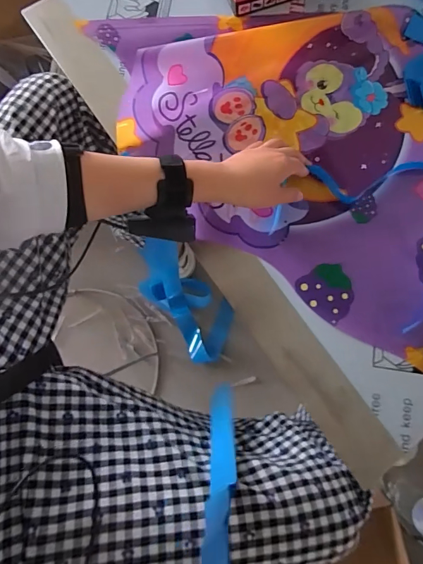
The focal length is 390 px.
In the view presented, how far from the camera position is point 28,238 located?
34.4 centimetres

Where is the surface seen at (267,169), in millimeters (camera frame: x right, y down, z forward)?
(63, -126, 410)

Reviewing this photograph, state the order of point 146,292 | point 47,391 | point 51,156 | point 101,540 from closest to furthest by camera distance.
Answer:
point 51,156 → point 101,540 → point 47,391 → point 146,292

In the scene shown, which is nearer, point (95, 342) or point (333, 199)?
point (333, 199)

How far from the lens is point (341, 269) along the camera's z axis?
1.629 ft

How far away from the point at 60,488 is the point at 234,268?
0.947 ft

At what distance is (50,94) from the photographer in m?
0.529

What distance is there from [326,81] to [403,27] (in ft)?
0.496

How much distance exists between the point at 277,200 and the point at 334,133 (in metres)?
0.167

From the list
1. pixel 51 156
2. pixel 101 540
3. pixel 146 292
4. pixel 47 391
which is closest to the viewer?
pixel 51 156

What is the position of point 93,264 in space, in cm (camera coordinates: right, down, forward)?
(-28.3, -5.8, 99.9)

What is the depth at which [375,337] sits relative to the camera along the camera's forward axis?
0.491m

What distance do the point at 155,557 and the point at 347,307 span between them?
31.9 cm

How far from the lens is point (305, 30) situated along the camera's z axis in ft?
1.569

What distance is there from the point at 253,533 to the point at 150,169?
0.370 m

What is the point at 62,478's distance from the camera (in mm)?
453

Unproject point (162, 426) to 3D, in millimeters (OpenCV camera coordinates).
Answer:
(-54, 164, 519)

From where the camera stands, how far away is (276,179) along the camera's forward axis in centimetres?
41.9

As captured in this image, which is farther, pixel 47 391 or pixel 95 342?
pixel 95 342

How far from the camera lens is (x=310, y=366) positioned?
0.492 meters

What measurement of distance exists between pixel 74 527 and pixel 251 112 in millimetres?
507

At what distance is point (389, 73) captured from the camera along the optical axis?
51.7 centimetres

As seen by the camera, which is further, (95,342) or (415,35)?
(95,342)
